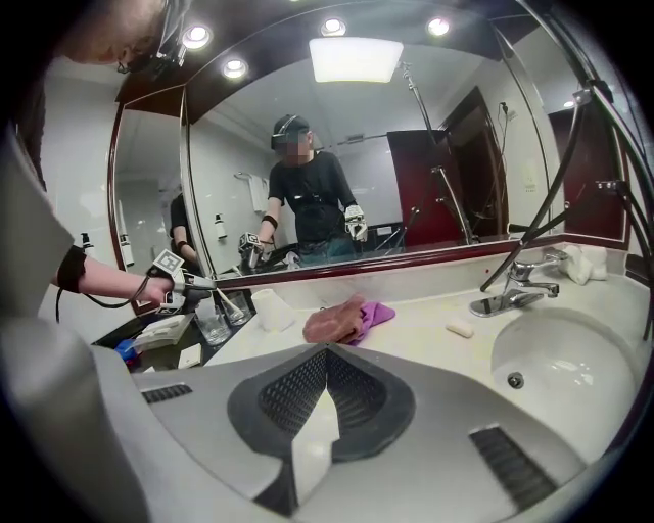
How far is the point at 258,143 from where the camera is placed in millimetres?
1382

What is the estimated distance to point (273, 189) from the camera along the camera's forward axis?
0.942 meters

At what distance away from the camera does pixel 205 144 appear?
77.9cm

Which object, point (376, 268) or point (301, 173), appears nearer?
point (376, 268)

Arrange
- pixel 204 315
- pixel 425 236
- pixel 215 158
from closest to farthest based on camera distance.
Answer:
pixel 204 315 < pixel 215 158 < pixel 425 236

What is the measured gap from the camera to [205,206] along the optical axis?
82.5cm

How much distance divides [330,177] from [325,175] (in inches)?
1.44

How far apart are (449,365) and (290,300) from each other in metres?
0.434

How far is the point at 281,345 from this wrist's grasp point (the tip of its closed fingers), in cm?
28.7

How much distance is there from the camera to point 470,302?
0.312m

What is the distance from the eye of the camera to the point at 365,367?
0.224 ft

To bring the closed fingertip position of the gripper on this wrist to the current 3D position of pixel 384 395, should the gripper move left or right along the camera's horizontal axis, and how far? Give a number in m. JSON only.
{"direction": "right", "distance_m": 0.030}

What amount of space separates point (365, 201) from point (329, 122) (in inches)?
46.89

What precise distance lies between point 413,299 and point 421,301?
0.023m

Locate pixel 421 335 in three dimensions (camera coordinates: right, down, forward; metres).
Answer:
(0.192, 0.146, 0.275)

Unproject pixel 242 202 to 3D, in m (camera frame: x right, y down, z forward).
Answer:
(-0.743, -0.539, 1.179)

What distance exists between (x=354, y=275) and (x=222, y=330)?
413mm

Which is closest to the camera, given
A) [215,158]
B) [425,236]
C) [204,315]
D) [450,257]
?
[450,257]

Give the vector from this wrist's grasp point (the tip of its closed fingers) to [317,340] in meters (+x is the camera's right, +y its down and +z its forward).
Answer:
(-0.017, 0.104, 0.194)

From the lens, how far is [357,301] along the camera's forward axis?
35.8cm

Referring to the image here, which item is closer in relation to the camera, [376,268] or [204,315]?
[376,268]

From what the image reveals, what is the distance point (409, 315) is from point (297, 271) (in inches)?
12.87

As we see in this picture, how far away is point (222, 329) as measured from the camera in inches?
14.87

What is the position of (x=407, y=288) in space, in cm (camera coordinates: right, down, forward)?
(21.5, 6.5, 39.3)

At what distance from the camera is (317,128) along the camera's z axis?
1.440 metres

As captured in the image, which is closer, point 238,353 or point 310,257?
point 238,353

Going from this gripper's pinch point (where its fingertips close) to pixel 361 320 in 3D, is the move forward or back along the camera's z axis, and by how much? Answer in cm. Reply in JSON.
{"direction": "forward", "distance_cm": 18.6}
